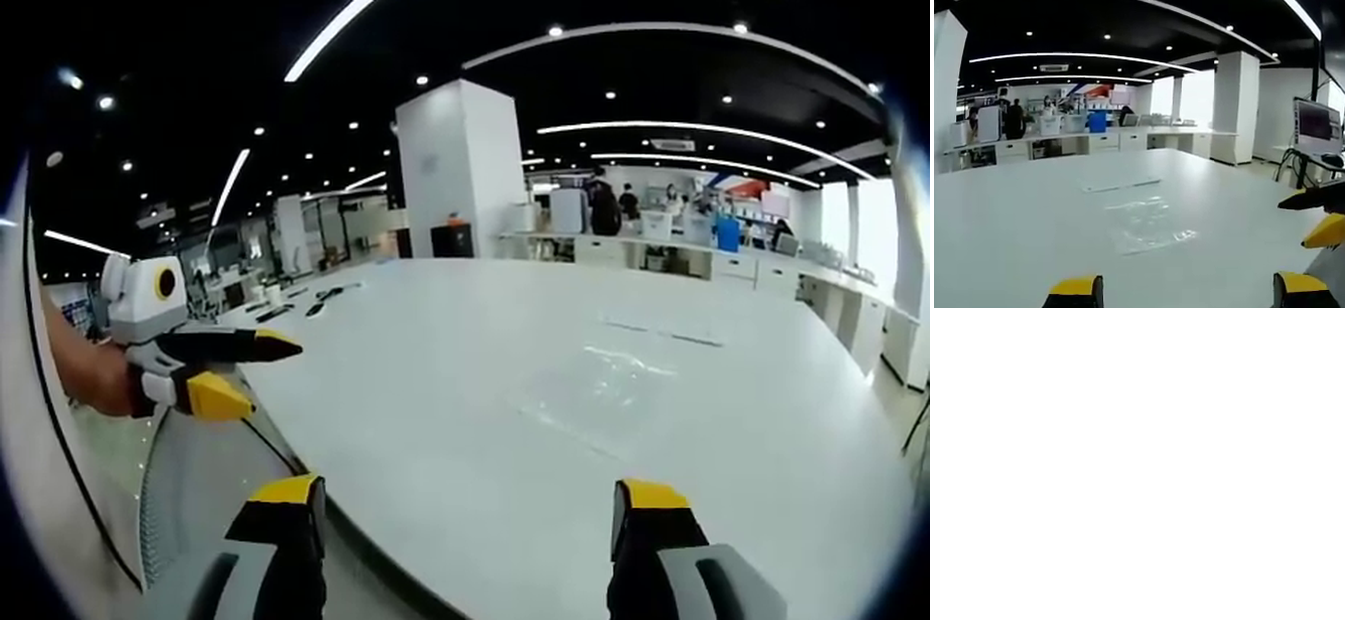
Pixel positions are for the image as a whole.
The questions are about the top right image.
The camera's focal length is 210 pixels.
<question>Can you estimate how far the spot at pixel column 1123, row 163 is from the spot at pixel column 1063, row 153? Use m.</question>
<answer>4.639 meters</answer>
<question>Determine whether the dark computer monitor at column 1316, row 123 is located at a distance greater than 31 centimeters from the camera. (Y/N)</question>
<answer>Y</answer>
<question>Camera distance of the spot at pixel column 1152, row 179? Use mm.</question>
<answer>807 millimeters</answer>
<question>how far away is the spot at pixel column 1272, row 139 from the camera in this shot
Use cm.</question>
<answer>446.3 centimeters</answer>
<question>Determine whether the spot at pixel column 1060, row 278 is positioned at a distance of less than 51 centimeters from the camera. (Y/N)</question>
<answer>Y</answer>
